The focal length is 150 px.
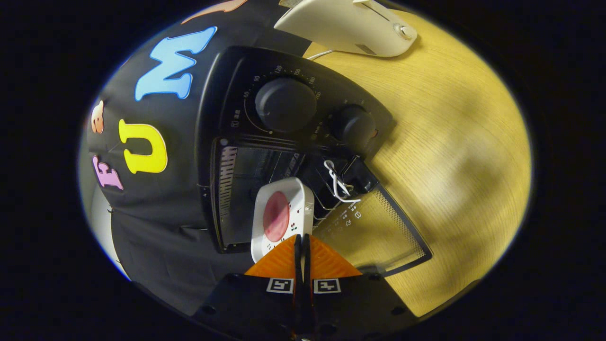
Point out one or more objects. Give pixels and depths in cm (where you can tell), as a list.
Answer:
- black toaster oven [246, 94]: 7.8 cm
- white square plate [300, 192]
- white appliance [350, 23]
- wire rack [326, 199]
- light wooden tabletop [450, 142]

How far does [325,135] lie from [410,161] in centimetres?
10.1

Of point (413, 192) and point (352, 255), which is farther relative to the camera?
point (352, 255)

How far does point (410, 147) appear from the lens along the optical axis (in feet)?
0.456

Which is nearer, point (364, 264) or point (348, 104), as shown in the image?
point (348, 104)

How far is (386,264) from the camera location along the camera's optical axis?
0.442 ft

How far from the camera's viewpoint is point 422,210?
120 mm

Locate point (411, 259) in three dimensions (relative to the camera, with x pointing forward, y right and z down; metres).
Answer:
(0.110, 0.115, 0.111)

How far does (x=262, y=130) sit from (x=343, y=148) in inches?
3.13

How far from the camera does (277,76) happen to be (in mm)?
77

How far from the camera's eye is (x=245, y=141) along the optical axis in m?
0.101

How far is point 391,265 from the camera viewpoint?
0.420 feet

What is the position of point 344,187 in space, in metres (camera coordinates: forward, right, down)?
(0.148, 0.037, 0.017)

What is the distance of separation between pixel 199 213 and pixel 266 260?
34.04 inches

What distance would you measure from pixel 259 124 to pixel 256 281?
112 millimetres

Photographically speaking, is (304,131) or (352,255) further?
(352,255)

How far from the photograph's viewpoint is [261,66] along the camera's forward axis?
0.068 meters

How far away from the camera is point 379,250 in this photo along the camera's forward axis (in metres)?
0.150
